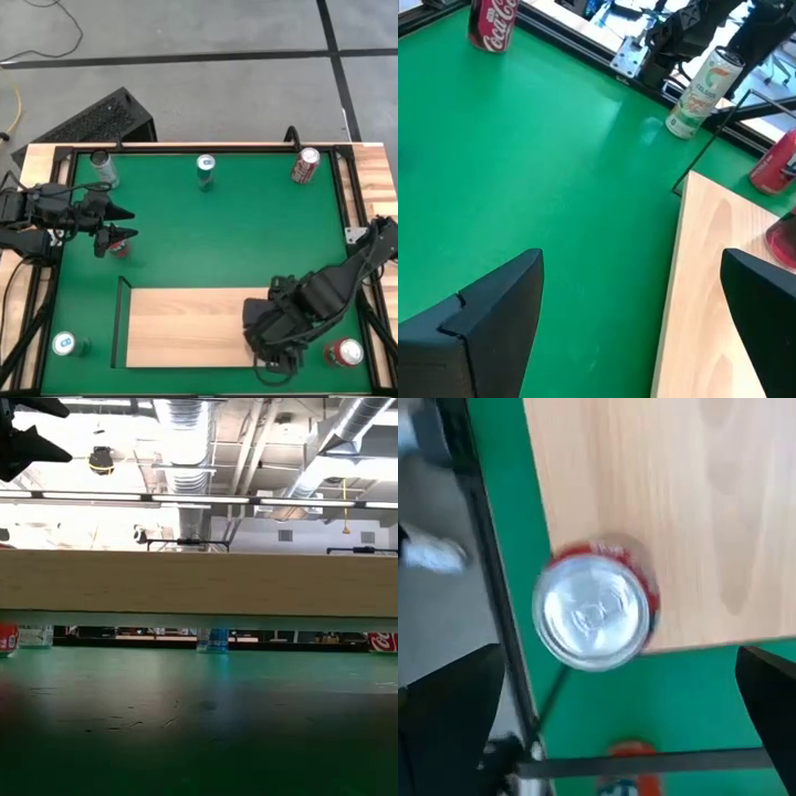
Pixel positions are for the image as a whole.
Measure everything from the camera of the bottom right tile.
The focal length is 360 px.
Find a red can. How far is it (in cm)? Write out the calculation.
Location: (596, 614)
Edge pixels: (554, 556), (630, 660)
Size in the image = sqrt((630 - 554)^2 + (660 - 556)^2) = 129 px
Real size ≈ 6.1 cm
Distance from the camera = focal length * real size / size in the image = 360 * 6.1 / 129 = 17.0 cm
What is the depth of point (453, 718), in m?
0.07
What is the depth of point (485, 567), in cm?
34.9
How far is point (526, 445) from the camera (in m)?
0.31
